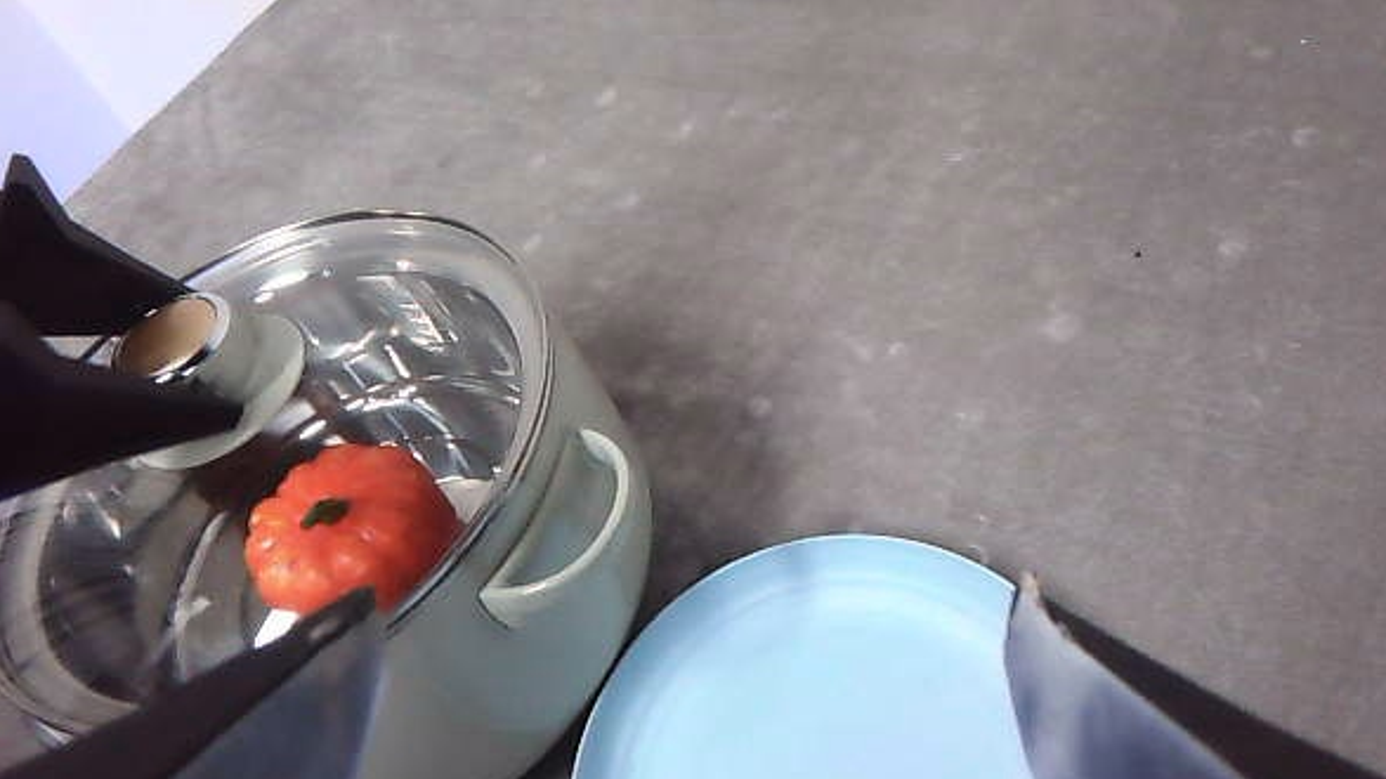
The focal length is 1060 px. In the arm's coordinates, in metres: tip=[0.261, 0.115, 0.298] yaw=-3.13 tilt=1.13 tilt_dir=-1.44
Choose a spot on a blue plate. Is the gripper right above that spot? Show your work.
Blue plate: pixel (801, 744)
Where the gripper would land: below the picture
Offset right in the picture ≈ -0.022 m
Offset up in the picture ≈ 0.114 m
Picture right, in the arm's axes = (cos(yaw), sin(yaw)) = (cos(-3.13), sin(-3.13)) = (-1.000, -0.012)
Picture up, in the arm's axes = (-sin(yaw), cos(yaw)) = (0.012, -1.000)
Move = offset right × picture right + offset up × picture up = -0.022 × (-1.000, -0.012) + 0.114 × (0.012, -1.000) = (0.023, -0.114) m
Target = tip + move = (0.261, 0.115) + (0.023, -0.114) = (0.284, 0.001) m
Distance to move = √(0.023² + (-0.114)²) = 0.116 m
Lined up (within 0.02 m)? 0.116 ≥ 0.02, so no
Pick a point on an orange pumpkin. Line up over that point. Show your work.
Orange pumpkin: pixel (360, 518)
Where the gripper would land: below the picture
Offset right in the picture ≈ -0.173 m
Offset up in the picture ≈ 0.173 m
Picture right, in the arm's axes = (cos(yaw), sin(yaw)) = (cos(-3.13), sin(-3.13)) = (-1.000, -0.012)
Picture up, in the arm's axes = (-sin(yaw), cos(yaw)) = (0.012, -1.000)
Move = offset right × picture right + offset up × picture up = -0.173 × (-1.000, -0.012) + 0.173 × (0.012, -1.000) = (0.175, -0.171) m
Target = tip + move = (0.261, 0.115) + (0.175, -0.171) = (0.436, -0.056) m
Distance to move = √(0.175² + (-0.171)²) = 0.245 m
Lined up before moving (within 0.02 m)? 0.245 ≥ 0.02, so no
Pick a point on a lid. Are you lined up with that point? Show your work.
Lid: pixel (114, 591)
Where the gripper would land: below the picture
Offset right in the picture ≈ -0.293 m
Offset up in the picture ≈ 0.173 m
Picture right, in the arm's axes = (cos(yaw), sin(yaw)) = (cos(-3.13), sin(-3.13)) = (-1.000, -0.012)
Picture up, in the arm's axes = (-sin(yaw), cos(yaw)) = (0.012, -1.000)
Move = offset right × picture right + offset up × picture up = -0.293 × (-1.000, -0.012) + 0.173 × (0.012, -1.000) = (0.295, -0.169) m
Target = tip + move = (0.261, 0.115) + (0.295, -0.169) = (0.556, -0.054) m
Distance to move = √(0.295² + (-0.169)²) = 0.340 m
Lined up (within 0.02 m)? 0.340 ≥ 0.02, so no
